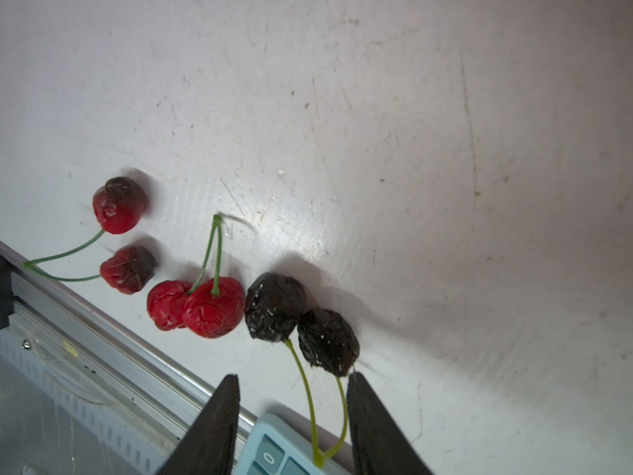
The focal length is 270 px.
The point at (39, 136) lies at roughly 16 centimetres from the camera.
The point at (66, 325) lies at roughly 20 centimetres from the camera.
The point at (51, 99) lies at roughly 15 centimetres from the camera.
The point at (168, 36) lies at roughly 12 centimetres from the camera.
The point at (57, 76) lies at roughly 14 centimetres from the camera.
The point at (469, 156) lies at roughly 10 centimetres from the camera.
